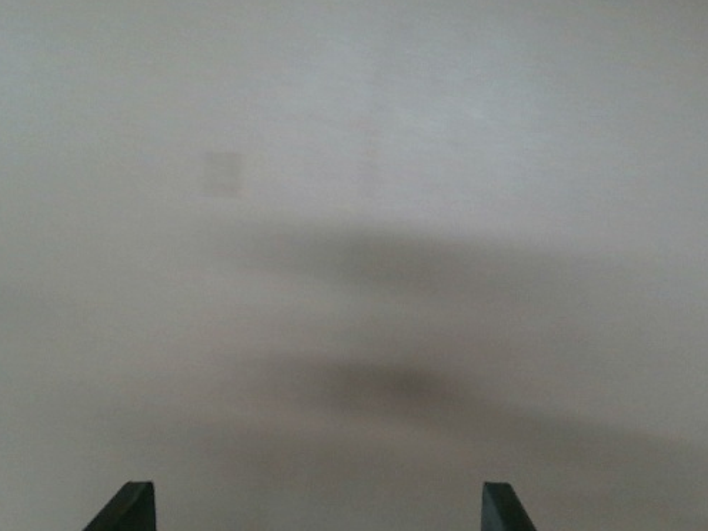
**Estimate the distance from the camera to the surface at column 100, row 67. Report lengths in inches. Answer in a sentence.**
The photo places the surface at column 100, row 67 at a depth of 14.3 inches.

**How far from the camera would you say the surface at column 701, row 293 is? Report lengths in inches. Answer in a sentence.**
The camera depth at the surface at column 701, row 293 is 13.6 inches.

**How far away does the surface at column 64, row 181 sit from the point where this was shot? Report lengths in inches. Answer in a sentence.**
The camera depth at the surface at column 64, row 181 is 15.0 inches.

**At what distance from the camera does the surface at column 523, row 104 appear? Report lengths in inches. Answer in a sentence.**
The distance from the camera to the surface at column 523, row 104 is 13.4 inches.

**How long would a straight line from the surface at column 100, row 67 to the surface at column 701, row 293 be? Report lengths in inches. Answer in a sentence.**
The distance separating the surface at column 100, row 67 and the surface at column 701, row 293 is roughly 16.2 inches.

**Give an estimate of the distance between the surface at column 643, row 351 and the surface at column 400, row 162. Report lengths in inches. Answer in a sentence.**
The distance from the surface at column 643, row 351 to the surface at column 400, row 162 is 7.9 inches.

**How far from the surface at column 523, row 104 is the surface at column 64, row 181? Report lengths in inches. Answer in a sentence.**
The distance from the surface at column 64, row 181 to the surface at column 523, row 104 is 12.1 inches.

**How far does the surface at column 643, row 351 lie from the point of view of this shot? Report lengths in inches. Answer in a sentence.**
In this image, the depth of the surface at column 643, row 351 is roughly 14.0 inches.

